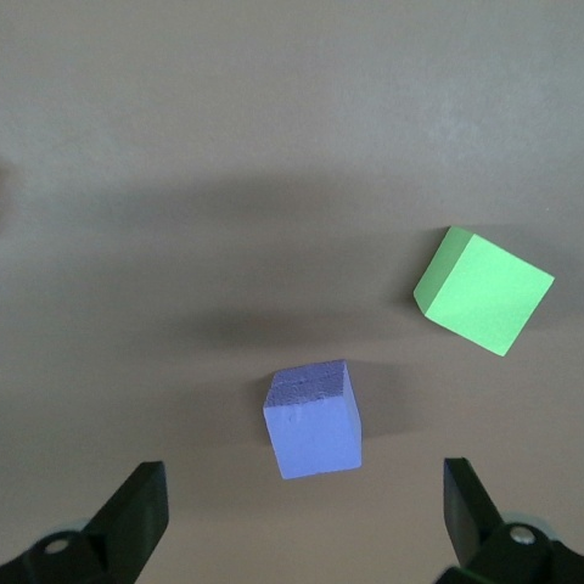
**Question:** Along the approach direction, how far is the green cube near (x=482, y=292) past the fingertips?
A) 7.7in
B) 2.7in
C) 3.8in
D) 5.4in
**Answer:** D

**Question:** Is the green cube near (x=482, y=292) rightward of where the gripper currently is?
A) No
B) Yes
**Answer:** B

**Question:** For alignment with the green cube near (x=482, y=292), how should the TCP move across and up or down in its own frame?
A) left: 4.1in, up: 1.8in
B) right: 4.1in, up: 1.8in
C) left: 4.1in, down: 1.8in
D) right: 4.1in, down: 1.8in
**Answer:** B

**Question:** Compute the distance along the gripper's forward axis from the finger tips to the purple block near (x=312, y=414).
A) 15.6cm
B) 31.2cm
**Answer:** A

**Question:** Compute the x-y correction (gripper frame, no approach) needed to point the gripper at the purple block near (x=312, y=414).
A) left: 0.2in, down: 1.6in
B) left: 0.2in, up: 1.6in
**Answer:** A

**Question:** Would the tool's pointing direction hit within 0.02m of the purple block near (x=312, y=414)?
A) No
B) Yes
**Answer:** A

